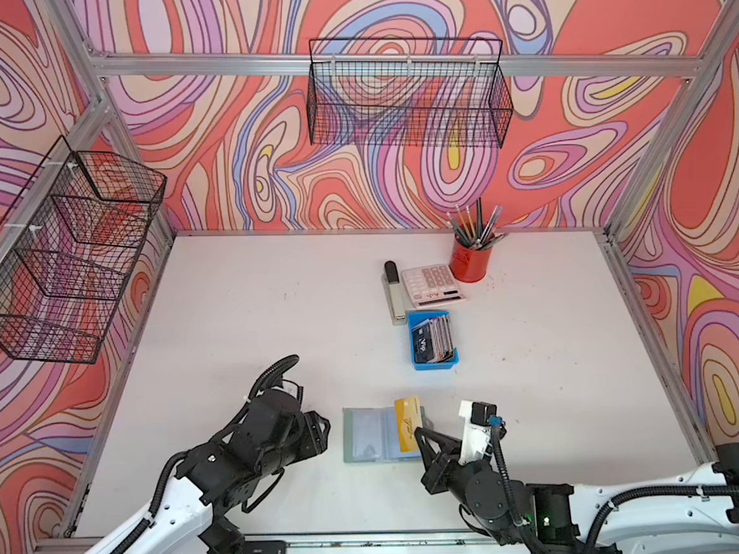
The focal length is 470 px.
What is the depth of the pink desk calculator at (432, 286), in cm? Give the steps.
Real span ~ 12.0 cm
Endpoints: (407, 289), (456, 282)
Apparent span = sqrt((456 - 407)**2 + (289 - 282)**2) = 49 px
Depth = focal length * real span / apparent span = 470 * 12.0 / 49 = 115.1 cm
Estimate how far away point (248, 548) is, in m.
0.756
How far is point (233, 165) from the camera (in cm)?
112.9
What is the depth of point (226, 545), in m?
0.641
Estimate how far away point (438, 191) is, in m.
1.200
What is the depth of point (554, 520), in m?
0.591
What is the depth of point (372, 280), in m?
1.134
